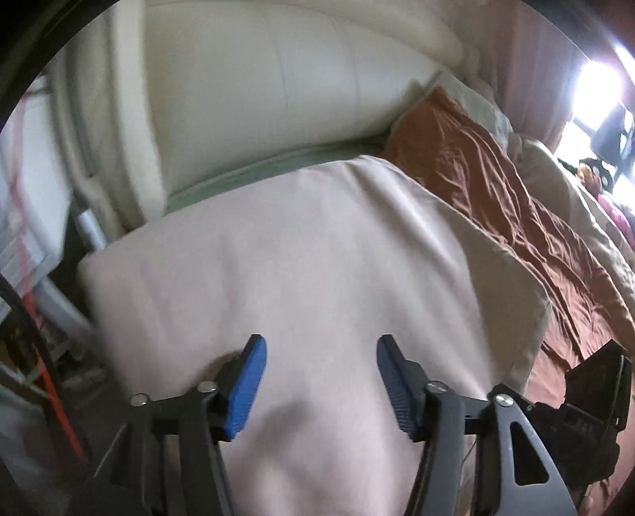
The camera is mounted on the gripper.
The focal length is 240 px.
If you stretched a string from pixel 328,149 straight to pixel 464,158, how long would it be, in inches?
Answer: 14.7 inches
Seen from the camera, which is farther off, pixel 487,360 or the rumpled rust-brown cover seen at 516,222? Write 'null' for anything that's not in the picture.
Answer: the rumpled rust-brown cover seen at 516,222
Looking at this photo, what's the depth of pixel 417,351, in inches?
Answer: 6.4 inches
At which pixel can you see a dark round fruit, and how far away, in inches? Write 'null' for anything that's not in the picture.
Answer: null
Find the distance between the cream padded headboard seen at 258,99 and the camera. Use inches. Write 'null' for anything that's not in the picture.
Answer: 13.5 inches
